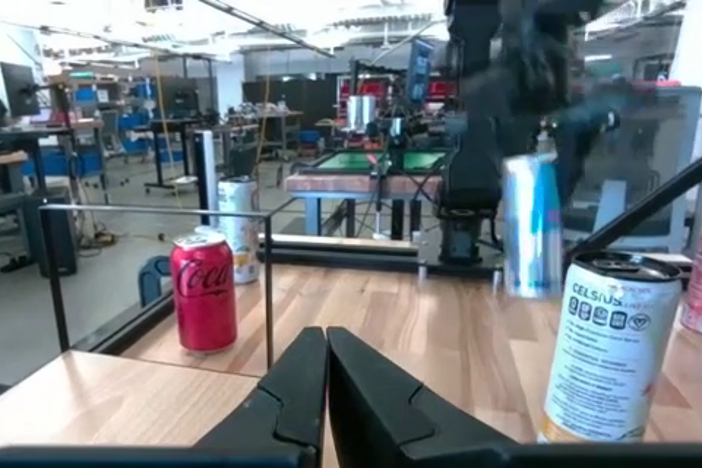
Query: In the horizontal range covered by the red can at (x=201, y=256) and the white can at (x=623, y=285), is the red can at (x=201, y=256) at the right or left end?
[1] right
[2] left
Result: 2
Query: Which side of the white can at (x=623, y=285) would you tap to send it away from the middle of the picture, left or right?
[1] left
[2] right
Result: 1
